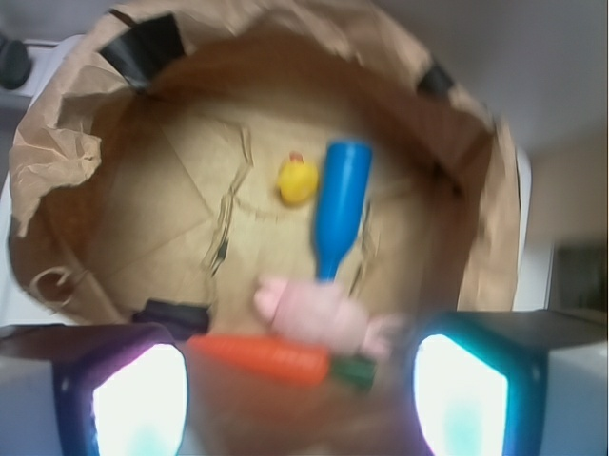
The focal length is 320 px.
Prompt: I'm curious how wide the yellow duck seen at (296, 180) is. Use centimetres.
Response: From the image, the width of the yellow duck seen at (296, 180) is estimated at 3.0 cm.

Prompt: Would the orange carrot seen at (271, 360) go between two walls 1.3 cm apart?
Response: no

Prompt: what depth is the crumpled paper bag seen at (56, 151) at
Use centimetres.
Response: From the lens, the crumpled paper bag seen at (56, 151) is about 12.7 cm away.

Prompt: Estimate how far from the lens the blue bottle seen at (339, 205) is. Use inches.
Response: The blue bottle seen at (339, 205) appears at a camera distance of 8.3 in.

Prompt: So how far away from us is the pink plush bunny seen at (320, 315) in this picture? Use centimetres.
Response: Looking through the camera, the pink plush bunny seen at (320, 315) is about 19.1 cm away.

